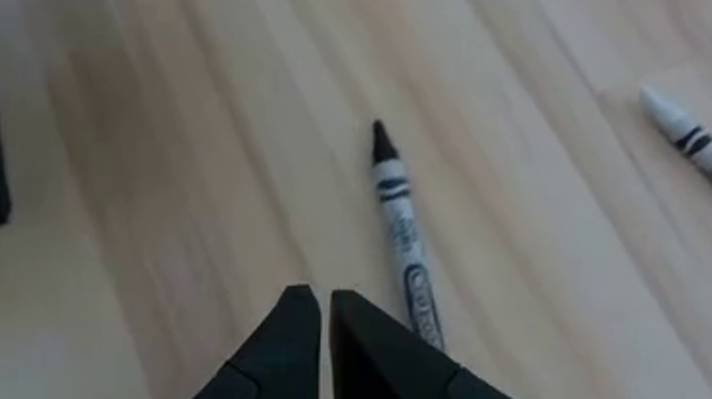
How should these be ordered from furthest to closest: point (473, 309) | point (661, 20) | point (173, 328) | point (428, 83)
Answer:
point (661, 20) > point (428, 83) > point (473, 309) > point (173, 328)

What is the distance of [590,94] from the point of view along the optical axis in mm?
217

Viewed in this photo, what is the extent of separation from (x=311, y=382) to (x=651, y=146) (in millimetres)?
179

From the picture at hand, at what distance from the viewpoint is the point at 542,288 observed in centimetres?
18.9

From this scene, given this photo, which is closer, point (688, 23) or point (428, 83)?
point (428, 83)

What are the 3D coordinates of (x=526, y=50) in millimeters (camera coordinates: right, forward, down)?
(56, 219, -49)

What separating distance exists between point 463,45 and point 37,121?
137mm

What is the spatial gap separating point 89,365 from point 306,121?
93 mm

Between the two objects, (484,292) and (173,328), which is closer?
(173,328)

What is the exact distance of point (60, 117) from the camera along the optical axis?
6.87 inches

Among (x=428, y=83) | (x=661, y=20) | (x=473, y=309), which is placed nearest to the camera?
(x=473, y=309)

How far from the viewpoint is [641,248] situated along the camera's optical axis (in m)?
0.201

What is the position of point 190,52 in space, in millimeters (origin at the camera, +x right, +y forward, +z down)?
(-52, 191, -46)

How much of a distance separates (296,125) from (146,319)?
7.2 centimetres

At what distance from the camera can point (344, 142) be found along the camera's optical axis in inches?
7.55

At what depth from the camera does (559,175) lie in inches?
8.02

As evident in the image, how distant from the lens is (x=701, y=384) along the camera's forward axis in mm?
189

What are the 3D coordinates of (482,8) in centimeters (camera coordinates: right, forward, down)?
(4.2, 22.2, -6.5)

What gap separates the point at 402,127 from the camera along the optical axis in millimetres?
198

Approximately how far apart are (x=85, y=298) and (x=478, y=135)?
127mm

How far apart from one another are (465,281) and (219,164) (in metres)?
0.078

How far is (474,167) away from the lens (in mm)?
198
